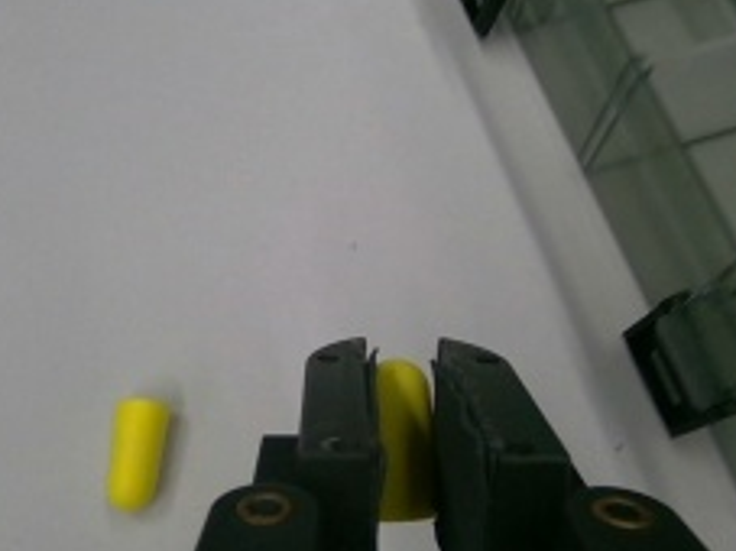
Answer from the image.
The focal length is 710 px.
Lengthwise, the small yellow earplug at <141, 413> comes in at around 24 millimeters.
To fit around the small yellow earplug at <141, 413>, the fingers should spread 11 millimeters.
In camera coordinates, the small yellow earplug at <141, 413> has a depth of 157 millimeters.
